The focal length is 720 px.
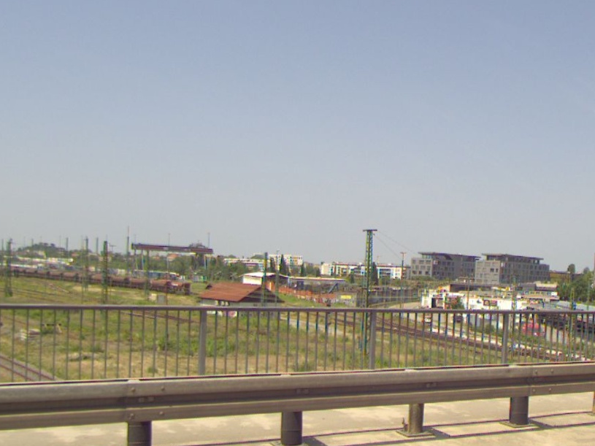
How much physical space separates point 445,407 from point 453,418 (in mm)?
544

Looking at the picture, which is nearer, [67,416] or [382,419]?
[67,416]

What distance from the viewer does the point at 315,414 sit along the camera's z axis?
24.1ft

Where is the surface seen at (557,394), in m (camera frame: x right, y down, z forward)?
(3.36, 2.12, 8.86)

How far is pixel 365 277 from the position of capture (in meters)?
77.4

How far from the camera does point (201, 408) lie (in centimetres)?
580

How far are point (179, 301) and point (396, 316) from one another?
310 centimetres

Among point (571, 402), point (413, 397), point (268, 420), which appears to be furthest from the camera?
point (571, 402)

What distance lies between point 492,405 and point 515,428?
3.53 feet

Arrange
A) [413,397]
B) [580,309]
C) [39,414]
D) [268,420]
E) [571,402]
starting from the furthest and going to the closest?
[580,309] → [571,402] → [268,420] → [413,397] → [39,414]

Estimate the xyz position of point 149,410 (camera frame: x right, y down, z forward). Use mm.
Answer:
(-1134, 1395, 5626)

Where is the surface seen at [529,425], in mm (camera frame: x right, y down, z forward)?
(2430, 2032, 7179)

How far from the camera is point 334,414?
7367 mm

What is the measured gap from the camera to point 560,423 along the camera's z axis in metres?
7.26

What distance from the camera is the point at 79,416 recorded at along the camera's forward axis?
5.46 m

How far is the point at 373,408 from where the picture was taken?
775 centimetres

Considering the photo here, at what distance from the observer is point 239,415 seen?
23.7ft

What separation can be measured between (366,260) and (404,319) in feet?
222

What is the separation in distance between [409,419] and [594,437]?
6.35ft

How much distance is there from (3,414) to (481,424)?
4.40m

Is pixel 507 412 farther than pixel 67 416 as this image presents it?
Yes

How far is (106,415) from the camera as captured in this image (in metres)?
5.51

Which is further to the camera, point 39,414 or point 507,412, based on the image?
point 507,412
